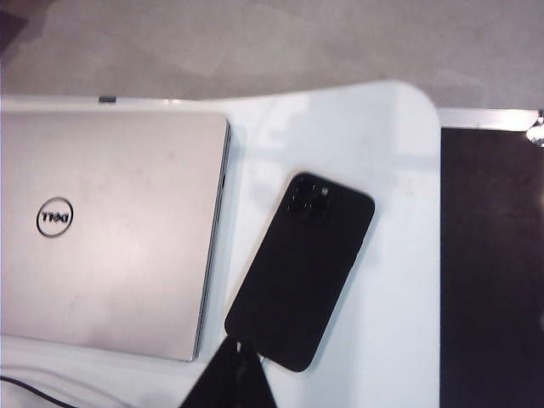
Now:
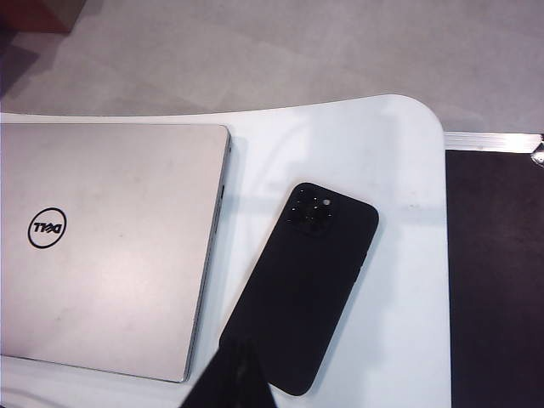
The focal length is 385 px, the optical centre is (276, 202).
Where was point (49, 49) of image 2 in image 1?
[38, 15]
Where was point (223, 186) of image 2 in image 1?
[224, 175]
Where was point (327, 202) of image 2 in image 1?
[326, 191]
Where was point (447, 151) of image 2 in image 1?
[444, 130]
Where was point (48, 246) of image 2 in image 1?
[56, 235]
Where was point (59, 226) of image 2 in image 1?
[67, 216]
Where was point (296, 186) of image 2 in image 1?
[295, 175]
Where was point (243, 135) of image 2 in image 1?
[242, 122]
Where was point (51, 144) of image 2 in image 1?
[52, 132]
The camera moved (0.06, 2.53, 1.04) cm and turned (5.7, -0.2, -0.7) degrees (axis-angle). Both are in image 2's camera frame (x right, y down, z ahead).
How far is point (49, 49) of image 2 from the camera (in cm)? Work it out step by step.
Match in image 1: (38, 15)
Lens distortion: small
Without the rotation = (38, 15) rotated by (-5.7, 0.2, 0.7) degrees = (52, 58)
Parallax in y = 58 − 49 = 9 px, too small to triangulate
Estimated depth ≈ 150.3 cm
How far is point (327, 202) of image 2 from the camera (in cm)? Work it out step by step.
Match in image 1: (326, 191)
Lens distortion: small
Without the rotation = (326, 191) rotated by (-5.7, 0.2, 0.7) degrees = (327, 230)
Parallax in y = 230 − 202 = 28 px
Pixels from centre = 230 − 202 = 28 px
Depth = (focal length × move down − pixels from centre × move ahead) / parallax = (385 × 2.53 − 28 × 1.04) / 28 = (974.05 − 29.12) / 28 = 944.93 / 28 = 33.7 cm
